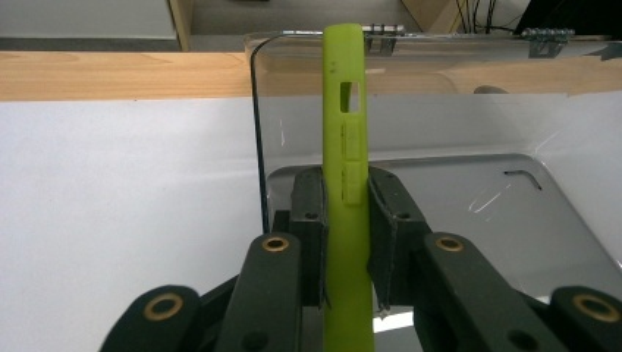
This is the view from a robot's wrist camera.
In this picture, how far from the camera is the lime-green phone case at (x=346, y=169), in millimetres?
97 mm
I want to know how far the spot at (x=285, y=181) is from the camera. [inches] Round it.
9 in
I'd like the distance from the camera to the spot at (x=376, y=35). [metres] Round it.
0.16 m
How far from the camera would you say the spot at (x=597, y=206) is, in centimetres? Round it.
23 cm
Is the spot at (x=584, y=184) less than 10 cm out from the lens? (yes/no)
No
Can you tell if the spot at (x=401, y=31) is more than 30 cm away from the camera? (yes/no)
No
